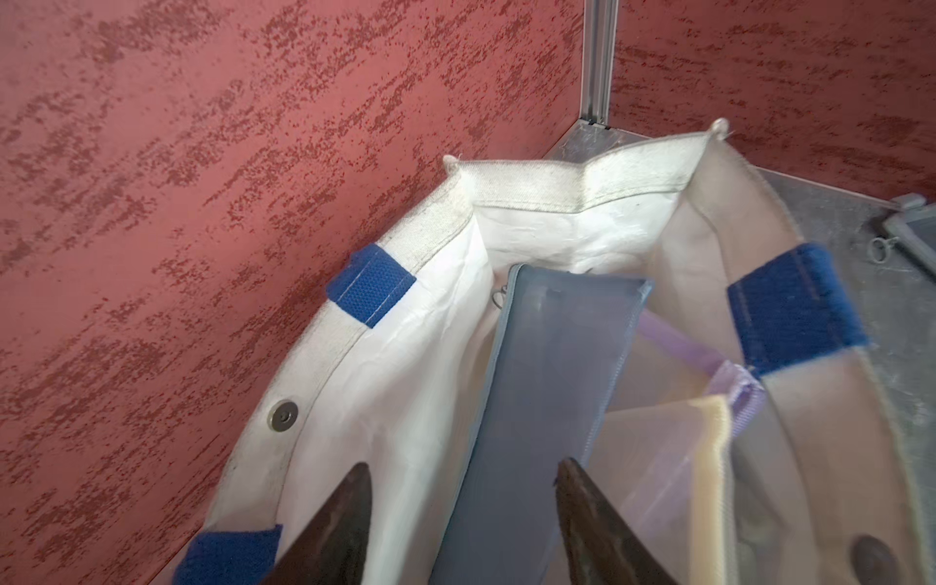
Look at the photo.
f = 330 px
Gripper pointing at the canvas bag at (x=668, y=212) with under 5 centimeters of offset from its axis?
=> no
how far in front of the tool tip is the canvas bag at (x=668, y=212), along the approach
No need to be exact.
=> 0.12 meters ahead.
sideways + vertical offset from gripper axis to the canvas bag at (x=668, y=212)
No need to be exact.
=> The gripper should go 0.11 meters right and 0.04 meters up.
